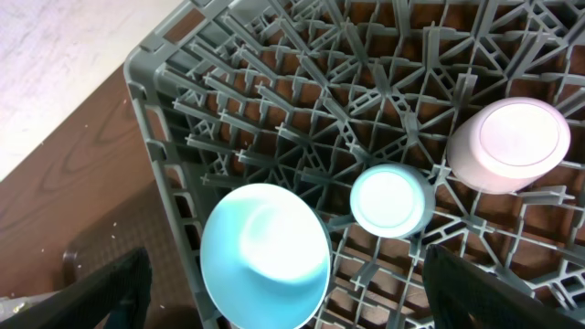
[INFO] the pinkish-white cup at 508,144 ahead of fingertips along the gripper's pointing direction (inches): 4.6
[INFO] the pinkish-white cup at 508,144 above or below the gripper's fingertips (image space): above
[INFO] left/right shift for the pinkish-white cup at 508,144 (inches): right 5.9
